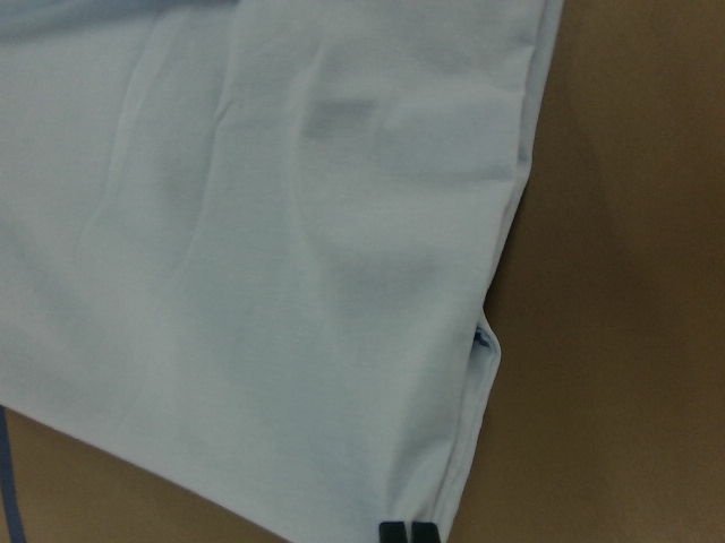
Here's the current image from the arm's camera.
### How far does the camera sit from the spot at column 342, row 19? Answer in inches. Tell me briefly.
The depth is 9.1 inches.

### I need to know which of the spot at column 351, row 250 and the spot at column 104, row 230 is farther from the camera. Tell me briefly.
The more distant is the spot at column 104, row 230.

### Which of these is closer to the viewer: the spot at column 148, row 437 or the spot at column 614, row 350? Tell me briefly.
Looks like the spot at column 614, row 350.

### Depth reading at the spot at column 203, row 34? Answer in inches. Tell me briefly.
About 9.8 inches from the camera.

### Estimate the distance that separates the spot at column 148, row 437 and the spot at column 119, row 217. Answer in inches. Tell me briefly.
My estimate is 4.2 inches.

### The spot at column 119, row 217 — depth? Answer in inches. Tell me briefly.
I'd say 10.1 inches.

